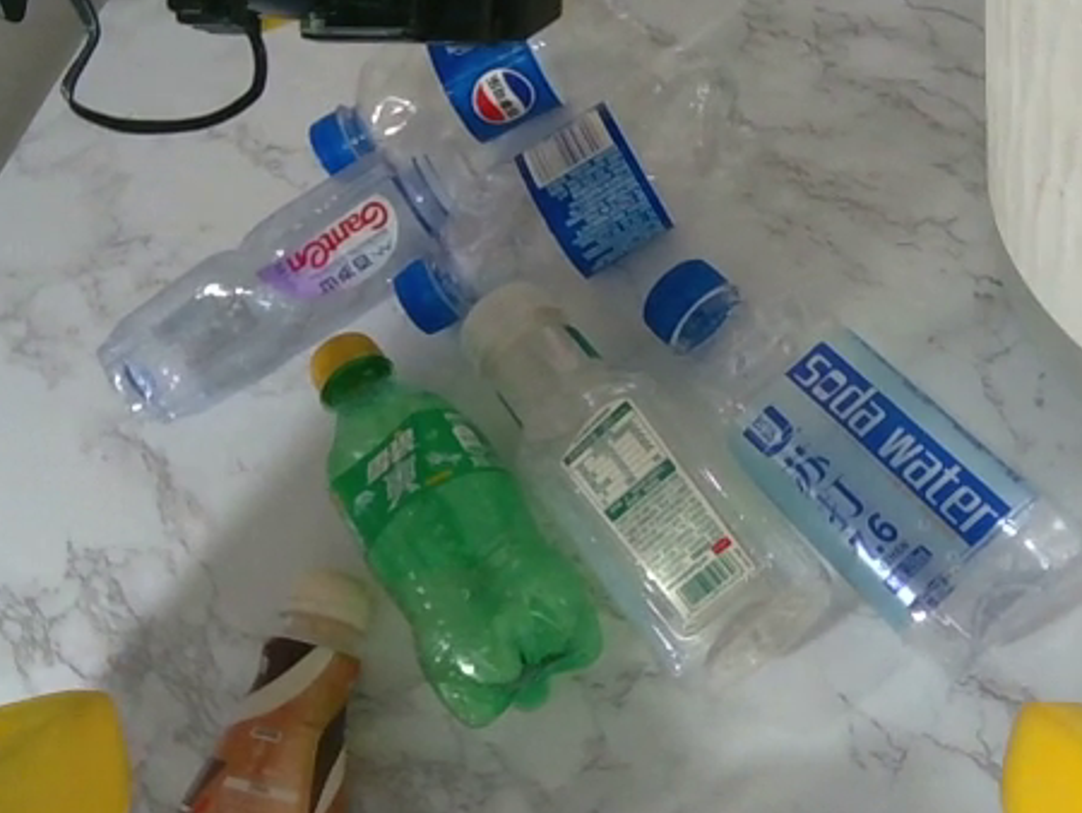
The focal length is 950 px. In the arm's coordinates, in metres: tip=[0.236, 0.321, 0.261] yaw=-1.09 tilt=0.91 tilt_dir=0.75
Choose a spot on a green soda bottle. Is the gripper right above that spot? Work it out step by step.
Green soda bottle: at (441, 568)
Where the gripper would land: (820, 798)
Error right in the image ≈ -0.109 m
Error up in the image ≈ 0.069 m
Image right, in the arm's axes = (cos(yaw), sin(yaw)) = (cos(-1.09), sin(-1.09)) = (0.462, -0.887)
Image up, in the arm's axes = (-sin(yaw), cos(yaw)) = (0.887, 0.462)
Move = error right × image right + error up × image up = -0.109 × (0.462, -0.887) + 0.069 × (0.887, 0.462) = (0.011, 0.129) m
Target = tip + move = (0.236, 0.321) + (0.011, 0.129) = (0.247, 0.450) m
Distance to move = √(0.011² + 0.129²) = 0.129 m
Lined up (within 0.02 m)? 0.129 ≥ 0.02, so no
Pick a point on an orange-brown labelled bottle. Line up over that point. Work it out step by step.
Orange-brown labelled bottle: at (260, 785)
Where the gripper would land: (820, 798)
Error right in the image ≈ -0.178 m
Error up in the image ≈ 0.003 m
Image right, in the arm's axes = (cos(yaw), sin(yaw)) = (cos(-1.09), sin(-1.09)) = (0.462, -0.887)
Image up, in the arm's axes = (-sin(yaw), cos(yaw)) = (0.887, 0.462)
Move = error right × image right + error up × image up = -0.178 × (0.462, -0.887) + 0.003 × (0.887, 0.462) = (-0.080, 0.159) m
Target = tip + move = (0.236, 0.321) + (-0.080, 0.159) = (0.156, 0.480) m
Distance to move = √((-0.080)² + 0.159²) = 0.178 m
Lined up before moving (within 0.02 m)? 0.178 ≥ 0.02, so no
